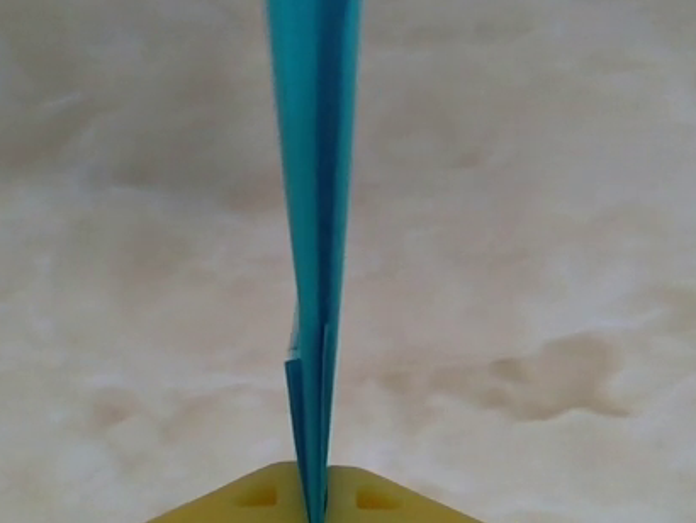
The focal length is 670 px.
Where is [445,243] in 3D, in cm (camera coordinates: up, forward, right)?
(0.6, 22.3, 3.2)

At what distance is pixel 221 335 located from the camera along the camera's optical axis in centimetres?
22.1

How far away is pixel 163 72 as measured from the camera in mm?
225

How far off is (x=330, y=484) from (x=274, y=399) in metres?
0.139

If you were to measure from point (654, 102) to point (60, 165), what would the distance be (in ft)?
0.660

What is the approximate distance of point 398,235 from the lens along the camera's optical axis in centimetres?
22.3

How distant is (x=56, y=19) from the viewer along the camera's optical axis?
226 mm

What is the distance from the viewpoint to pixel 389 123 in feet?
0.736

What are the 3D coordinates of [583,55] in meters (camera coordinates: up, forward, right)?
(0.069, 0.225, 0.078)

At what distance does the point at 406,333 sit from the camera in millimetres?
221

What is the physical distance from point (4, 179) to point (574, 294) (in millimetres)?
197

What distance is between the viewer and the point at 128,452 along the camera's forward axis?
0.721 ft

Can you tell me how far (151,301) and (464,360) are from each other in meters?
0.106

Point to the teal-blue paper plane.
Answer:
(316, 184)

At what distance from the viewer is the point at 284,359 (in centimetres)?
22.2
